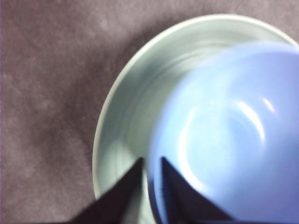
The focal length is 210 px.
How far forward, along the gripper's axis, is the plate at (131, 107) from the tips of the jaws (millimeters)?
38 millimeters

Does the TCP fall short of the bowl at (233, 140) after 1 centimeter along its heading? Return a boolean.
True

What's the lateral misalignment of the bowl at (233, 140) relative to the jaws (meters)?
Right: 0.057 meters

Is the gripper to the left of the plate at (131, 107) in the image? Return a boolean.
False

